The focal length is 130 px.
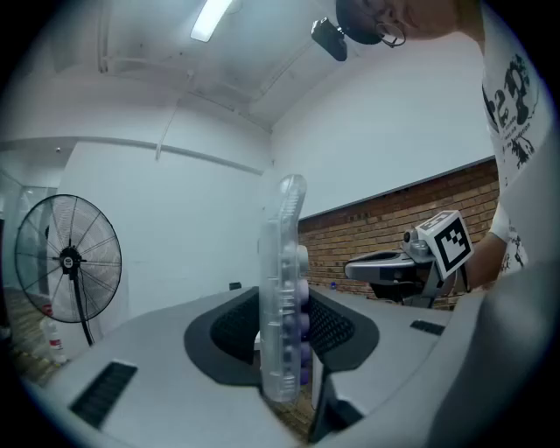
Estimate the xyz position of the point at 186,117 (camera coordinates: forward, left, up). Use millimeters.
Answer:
(1294, 1280, 1437)

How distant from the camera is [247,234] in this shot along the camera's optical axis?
157.8cm

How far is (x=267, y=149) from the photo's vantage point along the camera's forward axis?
6.947ft

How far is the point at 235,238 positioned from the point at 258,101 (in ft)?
7.61

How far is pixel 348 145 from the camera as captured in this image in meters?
1.21

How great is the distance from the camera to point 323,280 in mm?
1431

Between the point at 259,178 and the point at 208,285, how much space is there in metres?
1.57

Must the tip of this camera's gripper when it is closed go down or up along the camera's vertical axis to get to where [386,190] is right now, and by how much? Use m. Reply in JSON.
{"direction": "up", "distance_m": 0.328}

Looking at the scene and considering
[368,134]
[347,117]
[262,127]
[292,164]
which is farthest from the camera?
[262,127]

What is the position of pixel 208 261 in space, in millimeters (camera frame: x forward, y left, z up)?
(1218, 728, -393)

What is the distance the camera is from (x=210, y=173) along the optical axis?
1.45 m

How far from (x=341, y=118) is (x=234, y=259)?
2.08 meters

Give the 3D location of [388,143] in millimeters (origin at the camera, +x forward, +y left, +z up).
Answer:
(897, -988, 718)

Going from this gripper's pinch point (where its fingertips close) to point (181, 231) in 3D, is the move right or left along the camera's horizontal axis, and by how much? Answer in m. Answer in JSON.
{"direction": "left", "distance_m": 0.977}

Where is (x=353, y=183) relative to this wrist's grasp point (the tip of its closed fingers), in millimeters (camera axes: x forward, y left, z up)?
(1056, -698, 436)

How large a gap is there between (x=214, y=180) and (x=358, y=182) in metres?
1.58

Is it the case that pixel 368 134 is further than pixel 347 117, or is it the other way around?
pixel 347 117

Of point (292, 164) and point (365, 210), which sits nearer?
point (365, 210)

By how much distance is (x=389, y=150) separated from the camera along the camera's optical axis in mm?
897

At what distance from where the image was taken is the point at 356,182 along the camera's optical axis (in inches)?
44.89

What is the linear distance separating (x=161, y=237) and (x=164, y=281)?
1.326 feet

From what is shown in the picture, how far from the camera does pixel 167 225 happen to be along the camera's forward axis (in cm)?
104.6

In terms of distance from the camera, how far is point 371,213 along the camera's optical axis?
114.0 centimetres

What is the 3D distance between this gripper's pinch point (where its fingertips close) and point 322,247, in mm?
1506

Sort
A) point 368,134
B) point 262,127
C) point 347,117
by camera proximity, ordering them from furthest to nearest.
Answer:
1. point 262,127
2. point 347,117
3. point 368,134

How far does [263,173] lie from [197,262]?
1.49 meters

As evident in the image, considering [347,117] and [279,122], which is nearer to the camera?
[347,117]
